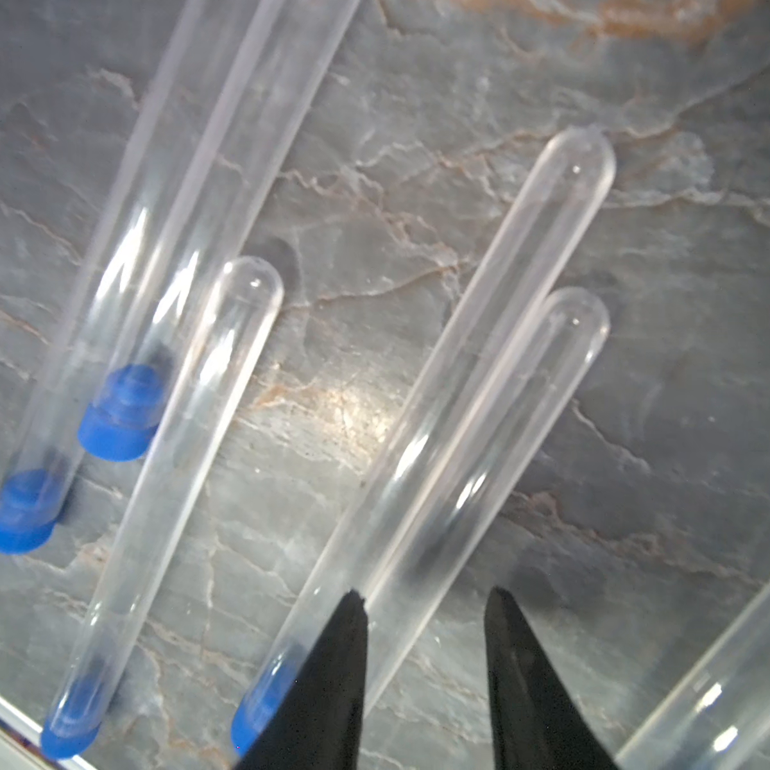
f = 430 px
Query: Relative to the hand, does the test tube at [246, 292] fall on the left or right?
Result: left
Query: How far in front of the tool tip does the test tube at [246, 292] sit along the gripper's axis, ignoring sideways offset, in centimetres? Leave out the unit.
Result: 3.6
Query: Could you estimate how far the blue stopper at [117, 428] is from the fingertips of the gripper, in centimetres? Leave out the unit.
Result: 8.4
